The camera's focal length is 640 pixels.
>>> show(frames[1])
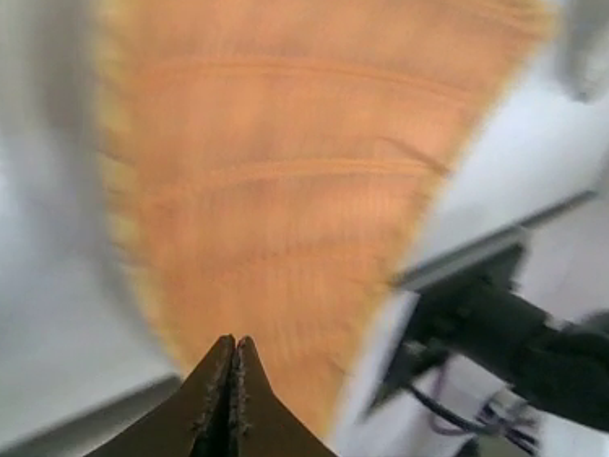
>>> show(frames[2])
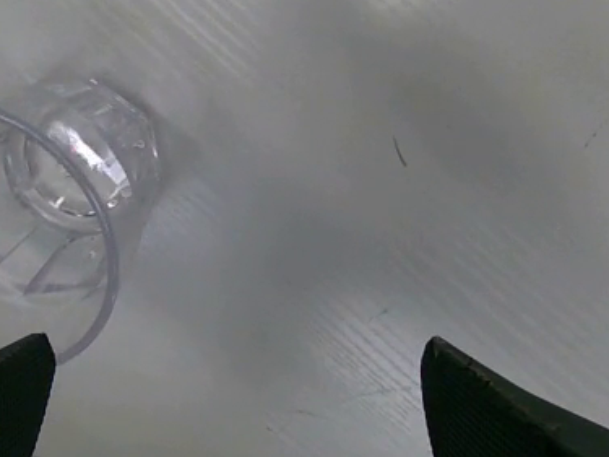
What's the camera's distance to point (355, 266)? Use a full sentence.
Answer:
Point (355, 266) sits 0.264 meters from the camera.
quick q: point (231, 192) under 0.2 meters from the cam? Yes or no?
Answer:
no
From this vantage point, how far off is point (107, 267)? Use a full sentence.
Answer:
Along the camera's viewing axis, point (107, 267) is 0.269 meters out.
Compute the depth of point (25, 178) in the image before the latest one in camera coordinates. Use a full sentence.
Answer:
Point (25, 178) in the image before the latest one appears at a camera distance of 0.176 meters.
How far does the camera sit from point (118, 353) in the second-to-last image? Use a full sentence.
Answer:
The estimated depth of point (118, 353) in the second-to-last image from the camera is 0.240 meters.
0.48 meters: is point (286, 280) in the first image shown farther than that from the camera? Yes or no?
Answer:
no
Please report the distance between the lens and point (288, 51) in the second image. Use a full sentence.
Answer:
The z-distance from the camera to point (288, 51) in the second image is 0.234 meters.
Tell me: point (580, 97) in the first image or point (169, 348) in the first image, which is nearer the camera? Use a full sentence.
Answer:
The nearer to the camera, of point (580, 97) in the first image and point (169, 348) in the first image, is point (169, 348) in the first image.
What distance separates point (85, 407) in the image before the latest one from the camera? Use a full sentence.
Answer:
The z-distance from the camera to point (85, 407) in the image before the latest one is 0.239 meters.
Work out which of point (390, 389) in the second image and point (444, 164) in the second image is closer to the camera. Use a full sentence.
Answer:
Weighing point (390, 389) in the second image against point (444, 164) in the second image for camera distance, the nearer is point (444, 164) in the second image.
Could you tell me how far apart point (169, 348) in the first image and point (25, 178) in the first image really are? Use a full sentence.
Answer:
Measured point to point, point (169, 348) in the first image and point (25, 178) in the first image are 0.087 meters apart.
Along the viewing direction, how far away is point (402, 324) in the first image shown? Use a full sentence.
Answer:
Point (402, 324) in the first image shown is at a depth of 0.438 meters.
